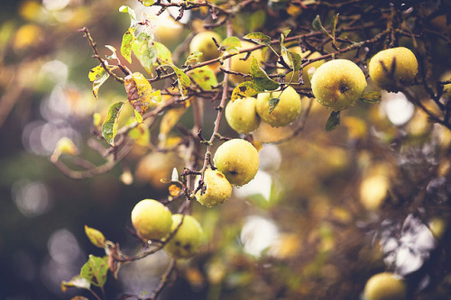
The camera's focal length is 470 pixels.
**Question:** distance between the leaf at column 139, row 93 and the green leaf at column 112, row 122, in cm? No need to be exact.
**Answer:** Around 6 centimetres.

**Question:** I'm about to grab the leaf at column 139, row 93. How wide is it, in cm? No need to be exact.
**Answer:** Around 3 centimetres.

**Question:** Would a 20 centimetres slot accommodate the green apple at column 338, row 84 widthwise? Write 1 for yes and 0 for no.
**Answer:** 1

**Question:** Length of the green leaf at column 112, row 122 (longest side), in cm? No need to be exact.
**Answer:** Around 5 centimetres.

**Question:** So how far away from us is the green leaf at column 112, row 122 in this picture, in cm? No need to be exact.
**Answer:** Around 58 centimetres.

